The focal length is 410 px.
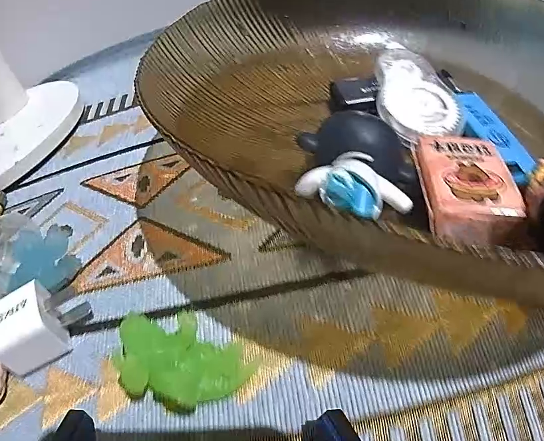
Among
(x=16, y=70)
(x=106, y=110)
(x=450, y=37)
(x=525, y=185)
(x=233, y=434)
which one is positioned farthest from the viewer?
(x=16, y=70)

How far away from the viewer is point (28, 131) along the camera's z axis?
26.4 cm

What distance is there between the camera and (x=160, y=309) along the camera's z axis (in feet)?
0.52

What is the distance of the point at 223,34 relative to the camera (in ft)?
0.74

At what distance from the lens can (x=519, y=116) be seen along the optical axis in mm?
232

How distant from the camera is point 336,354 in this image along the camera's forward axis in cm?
13.8

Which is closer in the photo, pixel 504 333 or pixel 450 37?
pixel 504 333

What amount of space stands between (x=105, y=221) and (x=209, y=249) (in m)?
0.07

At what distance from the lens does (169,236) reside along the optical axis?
0.19m

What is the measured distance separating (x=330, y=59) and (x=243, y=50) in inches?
2.37

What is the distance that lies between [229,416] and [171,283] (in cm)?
6.5

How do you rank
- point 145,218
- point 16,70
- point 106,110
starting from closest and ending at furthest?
point 145,218 → point 106,110 → point 16,70

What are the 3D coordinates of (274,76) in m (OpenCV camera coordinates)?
(0.004, -0.090, 0.243)

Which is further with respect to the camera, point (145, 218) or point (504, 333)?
point (145, 218)

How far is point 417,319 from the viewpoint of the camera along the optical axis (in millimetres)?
144

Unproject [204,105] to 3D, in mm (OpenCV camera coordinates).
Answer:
(-31, -58, 197)

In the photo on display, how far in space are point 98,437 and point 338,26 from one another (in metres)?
0.28

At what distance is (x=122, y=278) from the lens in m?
0.17

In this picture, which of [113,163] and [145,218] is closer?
[145,218]

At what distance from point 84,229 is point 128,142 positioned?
77mm

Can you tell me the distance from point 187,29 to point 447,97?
14.3cm

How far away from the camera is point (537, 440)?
0.10 metres

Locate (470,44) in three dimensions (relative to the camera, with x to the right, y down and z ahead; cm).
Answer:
(14.7, -13.4, 25.6)
